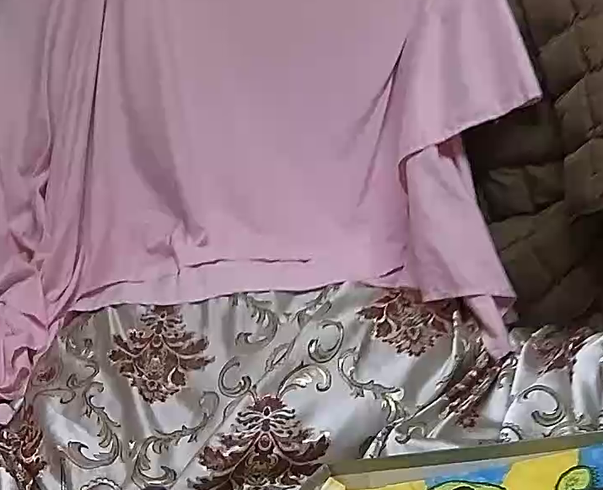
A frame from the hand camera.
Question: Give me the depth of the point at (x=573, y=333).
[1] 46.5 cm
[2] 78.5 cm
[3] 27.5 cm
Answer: [2] 78.5 cm

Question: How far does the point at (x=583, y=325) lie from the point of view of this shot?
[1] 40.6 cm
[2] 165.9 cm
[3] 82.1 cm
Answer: [3] 82.1 cm

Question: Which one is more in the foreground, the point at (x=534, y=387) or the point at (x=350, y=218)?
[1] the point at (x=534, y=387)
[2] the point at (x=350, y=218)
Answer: [1] the point at (x=534, y=387)

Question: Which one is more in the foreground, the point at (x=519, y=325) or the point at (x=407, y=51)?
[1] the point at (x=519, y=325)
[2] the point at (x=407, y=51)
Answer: [1] the point at (x=519, y=325)

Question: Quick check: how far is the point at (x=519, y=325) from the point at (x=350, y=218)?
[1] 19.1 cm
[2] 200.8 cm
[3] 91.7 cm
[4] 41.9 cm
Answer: [4] 41.9 cm

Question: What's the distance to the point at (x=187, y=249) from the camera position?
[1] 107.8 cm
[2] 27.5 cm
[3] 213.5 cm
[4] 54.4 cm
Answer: [1] 107.8 cm

